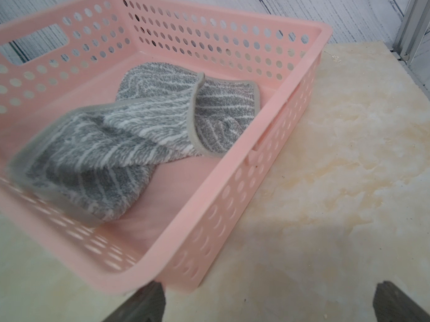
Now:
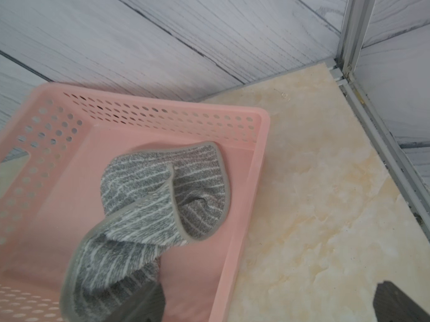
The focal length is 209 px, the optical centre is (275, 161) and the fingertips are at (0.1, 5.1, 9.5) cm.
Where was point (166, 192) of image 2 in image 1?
[187, 95]
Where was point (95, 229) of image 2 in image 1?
[95, 108]
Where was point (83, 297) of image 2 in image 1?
[46, 172]
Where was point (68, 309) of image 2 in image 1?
[19, 169]
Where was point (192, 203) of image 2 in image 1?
[212, 119]
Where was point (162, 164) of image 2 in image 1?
[193, 76]
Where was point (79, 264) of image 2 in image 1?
[59, 132]
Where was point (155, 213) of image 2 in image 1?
[167, 109]
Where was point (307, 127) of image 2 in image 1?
[358, 84]
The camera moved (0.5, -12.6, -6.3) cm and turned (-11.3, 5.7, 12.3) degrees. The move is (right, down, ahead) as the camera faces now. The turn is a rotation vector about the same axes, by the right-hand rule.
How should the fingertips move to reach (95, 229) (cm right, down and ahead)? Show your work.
Match in image 1: (95, 108)
Lens distortion: small
Without the rotation = (95, 108) rotated by (11.3, -5.7, -12.3) degrees = (30, 103)
Shift in y = 103 - 229 = -126 px
Pixels from centre = 103 - 161 = -58 px
Depth = (focal length * move down - pixels from centre * move ahead) / shift = (209 * (-12.6) - (-58) * (-6.3)) / (-126) = (-2633.4 - 365.4) / (-126) = -2998.8 / (-126) = 23.8 cm
Right of the camera: about -20.6 cm
Down from the camera: about 7.2 cm
From the fingertips = (right, down, depth) - fingertips = (-20.6, 7.2, 23.8) - (0.1, 5.1, 9.5) = (-20.7, 2.1, 14.3) cm
Between the fingers? no
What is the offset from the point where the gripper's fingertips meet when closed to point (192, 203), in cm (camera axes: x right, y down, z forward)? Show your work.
Match in image 1: (212, 119)
Lens distortion: small
Without the rotation = (212, 119) rotated by (11.3, -5.7, -12.3) degrees = (171, 90)
Shift in y = 90 - 203 = -113 px
Pixels from centre = 90 - 161 = -71 px
Depth = (focal length * move down - pixels from centre * move ahead) / shift = (209 * (-12.6) - (-71) * (-6.3)) / (-113) = (-2633.4 - 447.3) / (-113) = -3080.7 / (-113) = 27.3 cm
Right of the camera: about -10.8 cm
Down from the camera: about 5.2 cm
From the fingertips = (right, down, depth) - fingertips = (-10.8, 5.2, 27.3) - (0.1, 5.1, 9.5) = (-10.9, 0.1, 17.8) cm
Between the fingers? no
